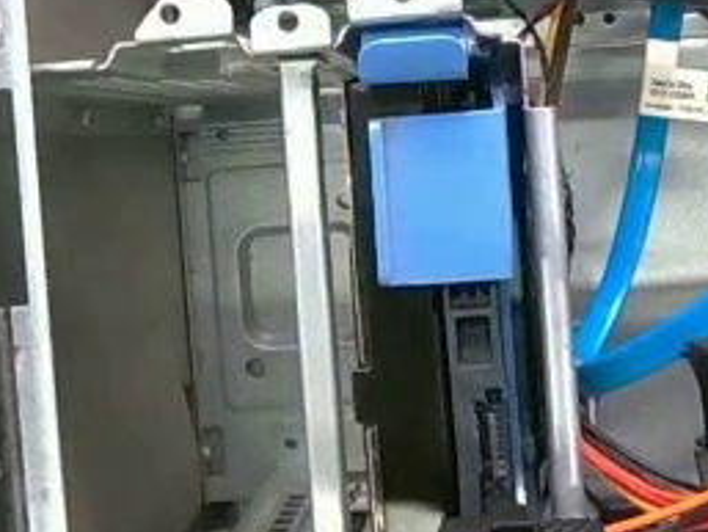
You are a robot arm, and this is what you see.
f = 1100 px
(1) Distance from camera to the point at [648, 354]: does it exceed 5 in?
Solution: yes
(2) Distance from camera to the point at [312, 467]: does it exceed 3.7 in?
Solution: yes
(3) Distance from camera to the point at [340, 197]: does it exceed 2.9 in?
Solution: yes
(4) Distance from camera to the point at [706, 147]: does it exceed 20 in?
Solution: no
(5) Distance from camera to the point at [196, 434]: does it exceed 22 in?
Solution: no
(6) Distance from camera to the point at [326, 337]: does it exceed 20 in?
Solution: no
